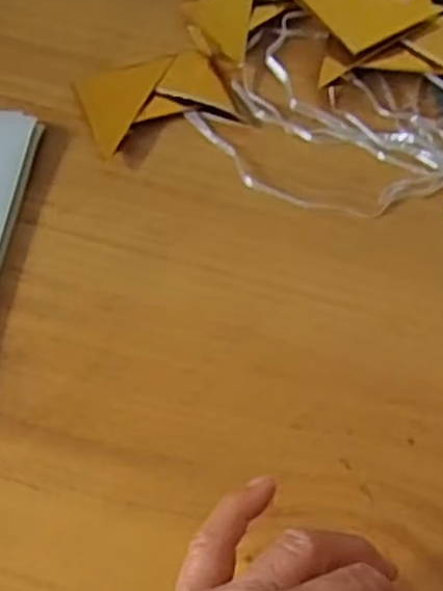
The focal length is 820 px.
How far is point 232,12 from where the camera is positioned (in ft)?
1.866

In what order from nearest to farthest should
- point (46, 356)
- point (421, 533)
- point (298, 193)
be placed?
1. point (421, 533)
2. point (46, 356)
3. point (298, 193)

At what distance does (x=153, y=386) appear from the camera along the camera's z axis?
0.438 meters

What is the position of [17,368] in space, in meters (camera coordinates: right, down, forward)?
(-0.111, 0.040, 0.443)

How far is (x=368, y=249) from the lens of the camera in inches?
18.96

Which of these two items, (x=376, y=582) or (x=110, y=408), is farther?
(x=110, y=408)

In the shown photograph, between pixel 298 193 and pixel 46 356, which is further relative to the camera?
pixel 298 193

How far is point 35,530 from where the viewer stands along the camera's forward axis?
39.6 centimetres

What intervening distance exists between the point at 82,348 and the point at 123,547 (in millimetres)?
113

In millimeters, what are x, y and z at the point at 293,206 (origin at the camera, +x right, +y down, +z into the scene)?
(44, -53, 498)

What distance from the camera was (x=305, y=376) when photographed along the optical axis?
1.451 feet

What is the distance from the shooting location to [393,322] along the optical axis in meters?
0.457

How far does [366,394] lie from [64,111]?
0.874 feet

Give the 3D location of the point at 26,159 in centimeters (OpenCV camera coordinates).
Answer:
(-11.9, -8.2, 50.7)

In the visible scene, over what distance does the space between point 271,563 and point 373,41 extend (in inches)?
14.99

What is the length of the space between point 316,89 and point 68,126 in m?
0.161

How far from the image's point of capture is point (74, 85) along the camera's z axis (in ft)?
1.791

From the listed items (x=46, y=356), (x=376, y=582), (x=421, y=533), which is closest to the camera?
(x=376, y=582)

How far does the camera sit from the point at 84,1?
599mm

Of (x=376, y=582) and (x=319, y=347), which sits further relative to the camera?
(x=319, y=347)

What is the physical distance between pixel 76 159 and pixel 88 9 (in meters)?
0.138

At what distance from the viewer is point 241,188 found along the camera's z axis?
1.655ft

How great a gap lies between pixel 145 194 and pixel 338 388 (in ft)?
0.557
